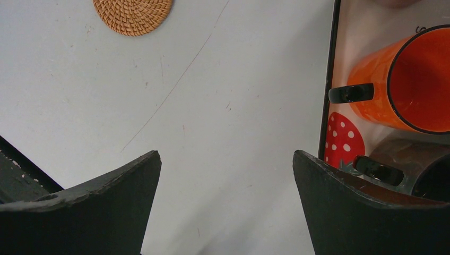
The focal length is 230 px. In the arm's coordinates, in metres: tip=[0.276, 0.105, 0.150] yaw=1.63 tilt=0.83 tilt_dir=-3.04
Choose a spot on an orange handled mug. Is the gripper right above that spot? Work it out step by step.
Orange handled mug: pixel (409, 71)
Where the gripper would land: (232, 135)
Offset right in the image ~ 0.199 m
Offset up in the image ~ 0.074 m
Image right, in the arm's axes = (cos(yaw), sin(yaw)) = (cos(1.63), sin(1.63)) = (-0.059, 0.998)
Image up, in the arm's axes = (-sin(yaw), cos(yaw)) = (-0.998, -0.059)
Move = offset right * image right + offset up * image up = 0.199 * (-0.059, 0.998) + 0.074 * (-0.998, -0.059) = (-0.086, 0.194) m
Target = tip + move = (0.276, 0.105) + (-0.086, 0.194) = (0.190, 0.299) m
Length of the move = sqrt((-0.086)**2 + 0.194**2) = 0.212 m
Lined up (within 0.02 m)? 0.212 >= 0.02, so no
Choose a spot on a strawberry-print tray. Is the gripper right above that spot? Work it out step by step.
Strawberry-print tray: pixel (371, 25)
Where the gripper would land: (232, 135)
Offset right in the image ~ 0.159 m
Offset up in the image ~ 0.128 m
Image right, in the arm's axes = (cos(yaw), sin(yaw)) = (cos(1.63), sin(1.63)) = (-0.059, 0.998)
Image up, in the arm's axes = (-sin(yaw), cos(yaw)) = (-0.998, -0.059)
Move = offset right * image right + offset up * image up = 0.159 * (-0.059, 0.998) + 0.128 * (-0.998, -0.059) = (-0.137, 0.151) m
Target = tip + move = (0.276, 0.105) + (-0.137, 0.151) = (0.139, 0.256) m
Length of the move = sqrt((-0.137)**2 + 0.151**2) = 0.204 m
Lined up (within 0.02 m)? 0.204 >= 0.02, so no
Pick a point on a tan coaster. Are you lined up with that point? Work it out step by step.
Tan coaster: pixel (133, 17)
Where the gripper would land: (232, 135)
Offset right in the image ~ -0.121 m
Offset up in the image ~ 0.145 m
Image right, in the arm's axes = (cos(yaw), sin(yaw)) = (cos(1.63), sin(1.63)) = (-0.059, 0.998)
Image up, in the arm's axes = (-sin(yaw), cos(yaw)) = (-0.998, -0.059)
Move = offset right * image right + offset up * image up = -0.121 * (-0.059, 0.998) + 0.145 * (-0.998, -0.059) = (-0.138, -0.129) m
Target = tip + move = (0.276, 0.105) + (-0.138, -0.129) = (0.138, -0.024) m
Length of the move = sqrt((-0.138)**2 + (-0.129)**2) = 0.189 m
Lined up (within 0.02 m)? 0.189 >= 0.02, so no
